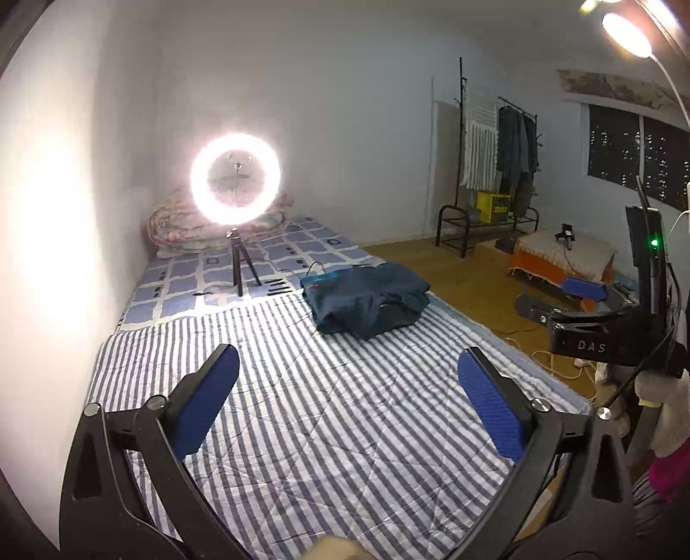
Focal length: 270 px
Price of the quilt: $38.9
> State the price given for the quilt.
The quilt's price is $38.9.
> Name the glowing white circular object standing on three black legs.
It is a ring light on a tripod.
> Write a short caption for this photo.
A bedroom seen past two gripper jaws, with a lit ring light and a dark garment on the bed.
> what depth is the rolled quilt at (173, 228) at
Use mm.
973
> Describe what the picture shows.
A gripper's two blue-padded jaws reach over a bed with a striped cover, a bundled dark garment and a lit ring light, while a clothes rack stands by the far wall and another handheld device is visible at the right.
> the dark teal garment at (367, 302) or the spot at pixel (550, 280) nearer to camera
dark teal garment at (367, 302)
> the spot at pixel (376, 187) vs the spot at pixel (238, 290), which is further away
spot at pixel (376, 187)
